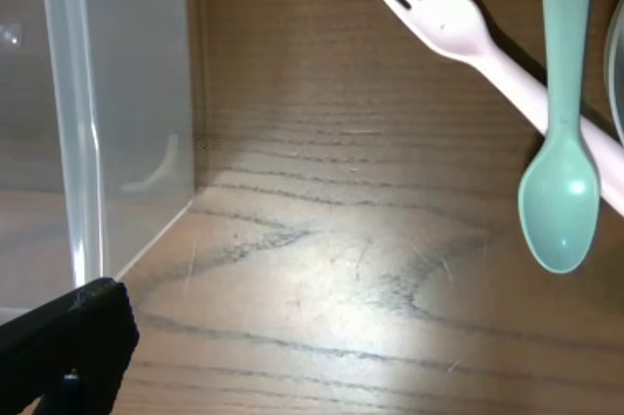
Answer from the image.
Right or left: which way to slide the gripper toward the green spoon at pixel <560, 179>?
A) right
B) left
A
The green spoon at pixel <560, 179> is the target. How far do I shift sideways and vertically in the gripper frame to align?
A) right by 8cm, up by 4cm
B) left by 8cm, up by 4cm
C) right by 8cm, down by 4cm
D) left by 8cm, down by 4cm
C
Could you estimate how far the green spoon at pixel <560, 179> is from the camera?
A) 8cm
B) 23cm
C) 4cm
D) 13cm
B
